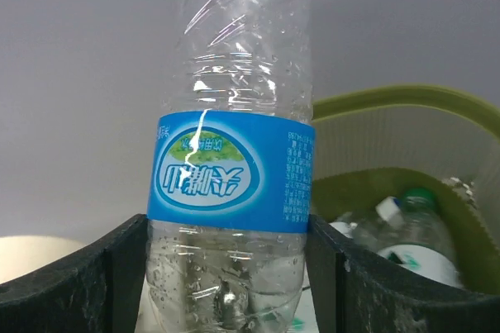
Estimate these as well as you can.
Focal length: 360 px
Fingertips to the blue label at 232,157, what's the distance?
Looks like 39 millimetres.

